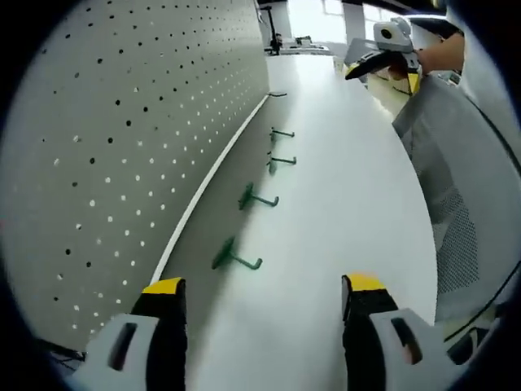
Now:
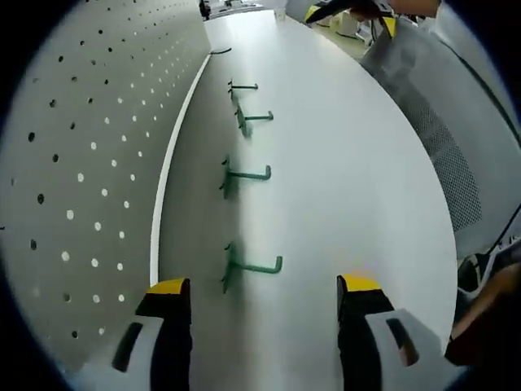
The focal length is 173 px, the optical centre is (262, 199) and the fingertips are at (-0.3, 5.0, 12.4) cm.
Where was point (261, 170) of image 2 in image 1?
[272, 198]
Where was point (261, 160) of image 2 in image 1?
[275, 191]
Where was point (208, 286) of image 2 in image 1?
[202, 261]
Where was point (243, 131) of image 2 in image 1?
[270, 168]
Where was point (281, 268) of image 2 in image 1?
[259, 267]
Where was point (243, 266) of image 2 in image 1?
[234, 257]
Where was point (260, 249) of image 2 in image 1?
[250, 249]
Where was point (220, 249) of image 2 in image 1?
[222, 239]
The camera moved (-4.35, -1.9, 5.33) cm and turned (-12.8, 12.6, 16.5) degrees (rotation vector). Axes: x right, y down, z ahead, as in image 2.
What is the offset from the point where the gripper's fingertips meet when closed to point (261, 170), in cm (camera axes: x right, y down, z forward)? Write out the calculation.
Match in image 1: (272, 198)
Lens distortion: small
With the camera's turn undone = (272, 198) rotated by (12.8, -12.6, -16.5) degrees = (227, 161)
Parallax in x = 227 − 261 = -34 px
Pixels from centre = 227 − 262 = -35 px
Depth = (focal length × move right − pixels from centre × move ahead) ÷ parallax = (173 × (-4.35) − (-35) × 5.33) ÷ (-34) = (-752.55 − (-186.55)) ÷ (-34) = -566 ÷ (-34) = 16.6 cm
Right of the camera = (x − centre x) × depth ÷ focal length = (261 − 262) × 16.6 ÷ 173 = -0.1 cm
Down from the camera = (y − centre y) × depth ÷ focal length = (170 − 199) × 16.6 ÷ 173 = -2.8 cm
From the fingertips = (right, down, depth) − fingertips = (-0.1, -2.8, 16.6) − (-0.3, 5.0, 12.4) = (0.2, -7.8, 4.2) cm
Is that point where the fingertips would close? no
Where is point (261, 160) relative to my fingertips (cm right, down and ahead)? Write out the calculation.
Match in image 1: (275, 191)
Lens distortion: small
With the camera's turn undone = (275, 191) rotated by (12.8, -12.6, -16.5) degrees = (228, 153)
Parallax in x = 228 − 261 = -33 px
Pixels from centre = 228 − 262 = -34 px
Depth = (focal length × move right − pixels from centre × move ahead) ÷ parallax = (173 × (-4.35) − (-34) × 5.33) ÷ (-33) = (-752.55 − (-181.22)) ÷ (-33) = -571.33 ÷ (-33) = 17.3 cm
Right of the camera = (x − centre x) × depth ÷ focal length = (261 − 262) × 17.3 ÷ 173 = -0.1 cm
Down from the camera = (y − centre y) × depth ÷ focal length = (160 − 199) × 17.3 ÷ 173 = -3.9 cm
From the fingertips = (right, down, depth) − fingertips = (-0.1, -3.9, 17.3) − (-0.3, 5.0, 12.4) = (0.2, -8.9, 4.9) cm
Is that point where the fingertips would close? no
